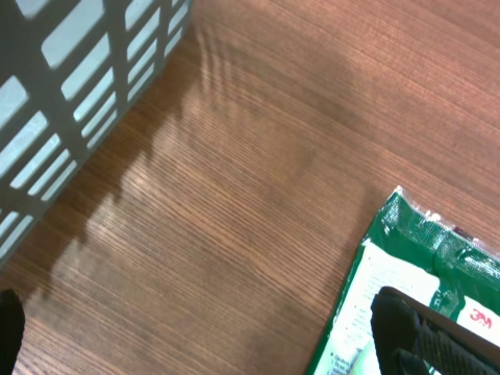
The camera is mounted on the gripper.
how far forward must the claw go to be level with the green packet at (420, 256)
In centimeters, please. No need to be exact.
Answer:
12 centimeters from the fingertips.
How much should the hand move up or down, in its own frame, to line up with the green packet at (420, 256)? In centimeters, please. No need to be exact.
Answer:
Move 7 centimeters down.
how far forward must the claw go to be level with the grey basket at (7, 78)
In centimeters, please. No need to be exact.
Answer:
2 centimeters from the fingertips.
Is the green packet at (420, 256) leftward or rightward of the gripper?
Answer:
Pretty sure it's right.
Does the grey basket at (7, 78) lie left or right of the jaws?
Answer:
I'm going with left.
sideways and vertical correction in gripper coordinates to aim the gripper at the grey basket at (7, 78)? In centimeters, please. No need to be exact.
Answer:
Move 5 centimeters left and 6 centimeters up.
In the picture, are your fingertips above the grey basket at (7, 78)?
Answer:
No.
